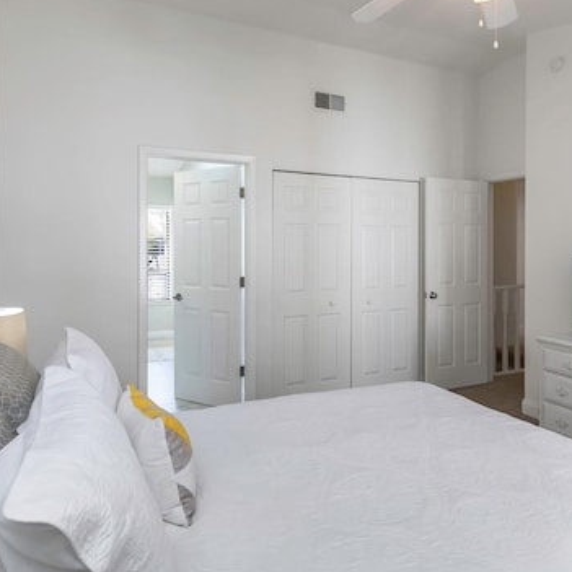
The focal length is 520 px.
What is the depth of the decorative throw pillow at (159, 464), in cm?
142.8
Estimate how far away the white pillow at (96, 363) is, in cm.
171.8
